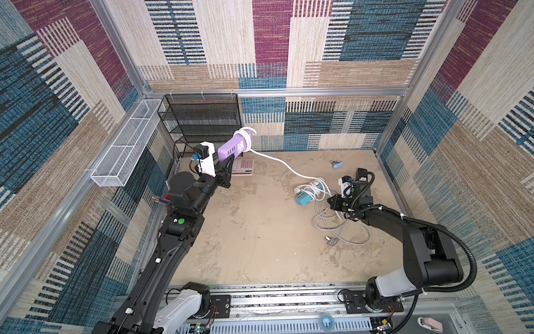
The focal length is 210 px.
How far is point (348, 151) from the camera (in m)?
1.24
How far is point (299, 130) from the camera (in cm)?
116.6
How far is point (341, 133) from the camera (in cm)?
118.3
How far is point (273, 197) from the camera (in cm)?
103.8
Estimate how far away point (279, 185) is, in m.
1.09
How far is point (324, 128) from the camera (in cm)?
116.2
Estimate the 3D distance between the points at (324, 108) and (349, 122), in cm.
17.5
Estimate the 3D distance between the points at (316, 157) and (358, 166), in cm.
22.9
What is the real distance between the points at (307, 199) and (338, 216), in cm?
15.4
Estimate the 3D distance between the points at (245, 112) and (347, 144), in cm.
62.1
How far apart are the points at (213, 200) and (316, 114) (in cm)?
67.8
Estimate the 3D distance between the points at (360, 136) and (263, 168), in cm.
58.3
